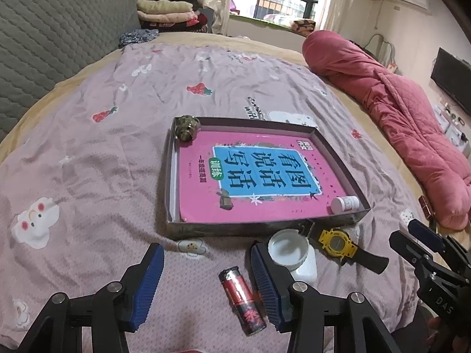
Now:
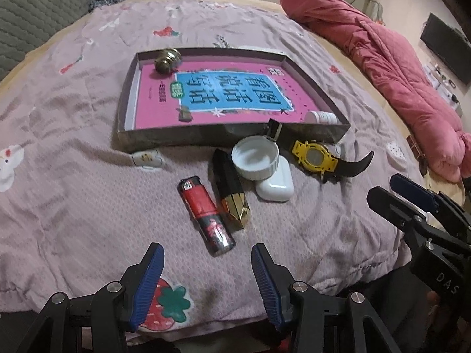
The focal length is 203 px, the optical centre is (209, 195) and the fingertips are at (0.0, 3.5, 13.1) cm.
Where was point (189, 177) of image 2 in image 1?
[230, 268]
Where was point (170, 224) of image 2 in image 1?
[213, 310]
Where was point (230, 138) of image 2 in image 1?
[266, 230]
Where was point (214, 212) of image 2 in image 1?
[251, 300]
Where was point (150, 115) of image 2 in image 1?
[192, 198]
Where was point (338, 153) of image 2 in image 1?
[357, 236]
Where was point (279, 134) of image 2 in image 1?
[311, 232]
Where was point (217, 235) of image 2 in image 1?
[252, 320]
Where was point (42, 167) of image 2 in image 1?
[81, 234]
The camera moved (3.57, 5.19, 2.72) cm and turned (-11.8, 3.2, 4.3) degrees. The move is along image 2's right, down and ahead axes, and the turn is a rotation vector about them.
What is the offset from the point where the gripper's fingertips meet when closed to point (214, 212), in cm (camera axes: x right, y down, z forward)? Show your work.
Match in image 1: (251, 300)
Lens distortion: too large to triangulate
Depth ≈ 18.7 cm
Right of the camera = (x - centre x) × depth / focal length = (214 - 209) × 18.7 / 203 = 0.5 cm
Down from the camera = (y - centre y) × depth / focal length = (212 - 195) × 18.7 / 203 = 1.6 cm
Offset = (right, down, depth) - fingertips = (0.5, 1.6, 18.7) - (0.0, 3.5, 13.1) = (0.5, -1.9, 5.6) cm
Between the fingers? no
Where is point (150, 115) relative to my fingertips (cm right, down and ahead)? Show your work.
Match in image 1: (192, 198)
Lens distortion: too large to triangulate
Depth ≈ 23.3 cm
Right of the camera ≈ -7.4 cm
Down from the camera ≈ -10.0 cm
Offset = (right, down, depth) - fingertips = (-7.4, -10.0, 23.3) - (0.0, 3.5, 13.1) = (-7.4, -13.5, 10.2) cm
Between the fingers? no
